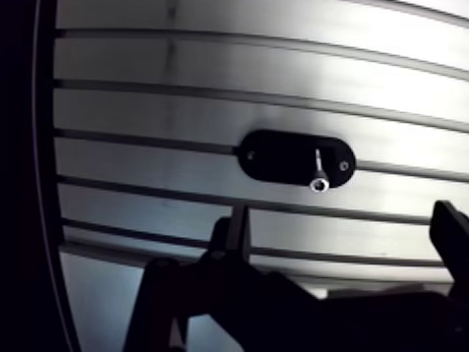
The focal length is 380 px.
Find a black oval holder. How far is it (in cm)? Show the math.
Location: (272, 156)
Edge pixels: (291, 184), (298, 133)
Apparent span = sqrt((298 - 291)^2 + (184 - 133)^2) = 51 px
Real span ≈ 4.4 cm
Distance = focal length * real span / apparent span = 380 * 4.4 / 51 = 32.8 cm
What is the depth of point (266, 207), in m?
0.360
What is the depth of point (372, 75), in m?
0.316
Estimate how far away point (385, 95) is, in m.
0.321
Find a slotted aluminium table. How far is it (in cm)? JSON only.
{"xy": [176, 100], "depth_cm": 32.4}
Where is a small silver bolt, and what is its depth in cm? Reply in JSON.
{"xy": [321, 171], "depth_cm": 29.8}
